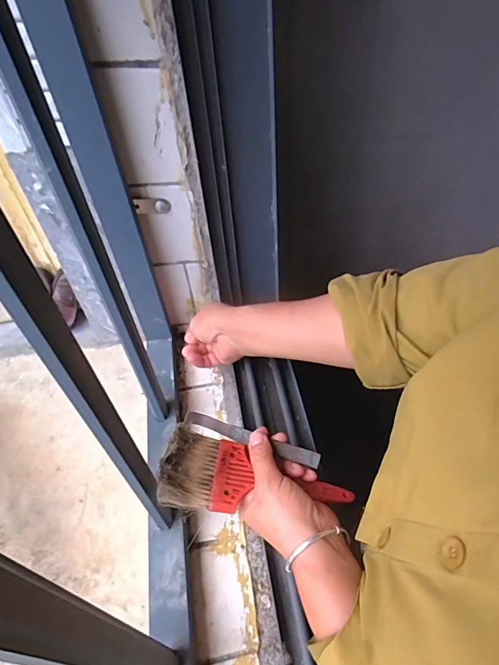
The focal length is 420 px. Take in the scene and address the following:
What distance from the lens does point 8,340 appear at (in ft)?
6.64

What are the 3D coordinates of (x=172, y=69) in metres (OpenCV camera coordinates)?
(-0.058, -0.222, 0.419)

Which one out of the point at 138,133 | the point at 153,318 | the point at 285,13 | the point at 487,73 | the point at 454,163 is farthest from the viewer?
the point at 454,163

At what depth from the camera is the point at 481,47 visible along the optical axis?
1.06 metres

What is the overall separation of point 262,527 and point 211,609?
113 mm

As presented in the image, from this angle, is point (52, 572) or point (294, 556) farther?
point (52, 572)

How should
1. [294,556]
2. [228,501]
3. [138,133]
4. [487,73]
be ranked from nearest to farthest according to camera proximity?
[294,556] < [228,501] < [138,133] < [487,73]

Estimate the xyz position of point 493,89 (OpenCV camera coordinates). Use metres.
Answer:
(0.674, -0.633, 1.135)

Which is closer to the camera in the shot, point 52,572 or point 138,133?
point 138,133

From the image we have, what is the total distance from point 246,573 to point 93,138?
0.43 metres

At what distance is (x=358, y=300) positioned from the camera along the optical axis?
35.5cm

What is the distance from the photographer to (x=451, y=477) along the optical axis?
7.87 inches

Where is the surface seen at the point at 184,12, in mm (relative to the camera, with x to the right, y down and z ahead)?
(-42, -241, 376)

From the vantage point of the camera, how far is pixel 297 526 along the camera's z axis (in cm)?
31.4

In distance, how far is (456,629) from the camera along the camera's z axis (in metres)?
0.16

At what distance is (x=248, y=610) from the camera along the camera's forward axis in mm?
361

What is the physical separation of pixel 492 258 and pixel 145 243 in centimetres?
37.9

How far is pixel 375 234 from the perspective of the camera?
4.666 ft

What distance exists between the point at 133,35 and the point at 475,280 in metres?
0.35

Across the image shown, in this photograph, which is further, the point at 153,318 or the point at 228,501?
the point at 153,318

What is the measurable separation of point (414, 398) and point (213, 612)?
287 mm

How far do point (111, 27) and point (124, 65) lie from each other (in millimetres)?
25

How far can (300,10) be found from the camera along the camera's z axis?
97.2 cm
